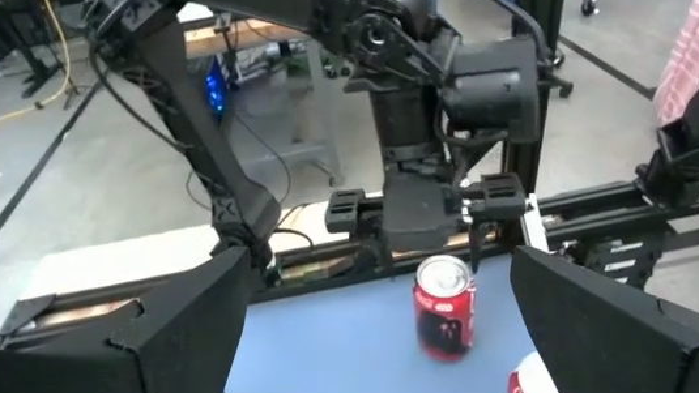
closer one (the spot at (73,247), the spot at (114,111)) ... the spot at (73,247)
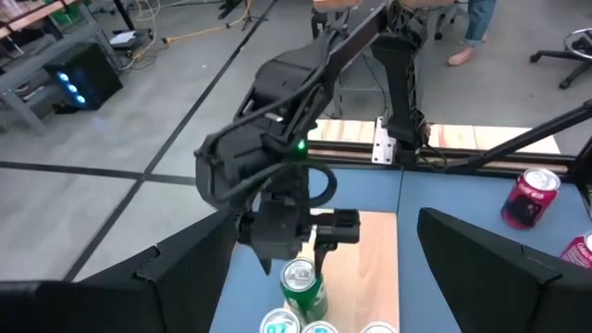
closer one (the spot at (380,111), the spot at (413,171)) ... the spot at (413,171)
